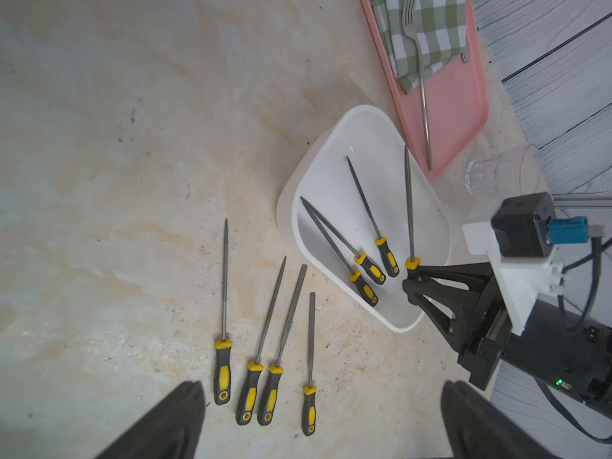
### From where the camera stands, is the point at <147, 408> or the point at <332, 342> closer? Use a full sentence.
Of the two, the point at <147, 408> and the point at <332, 342>, the one nearest the camera is the point at <147, 408>.

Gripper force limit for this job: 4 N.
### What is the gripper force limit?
The gripper force limit is 4 N.

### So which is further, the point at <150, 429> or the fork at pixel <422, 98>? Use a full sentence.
Looking at the point at <150, 429> and the fork at pixel <422, 98>, the one further back is the fork at pixel <422, 98>.

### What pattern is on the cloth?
The cloth has a green and white checked pattern.

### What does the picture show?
A robot gripper is at a white bin holding some black-and-yellow-handled files, with more files lying on the table and a pink tray with a cloth and fork nearby.

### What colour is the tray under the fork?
Pink

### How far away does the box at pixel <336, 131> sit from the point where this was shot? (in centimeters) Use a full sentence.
From the lens, the box at pixel <336, 131> is about 24.0 cm away.

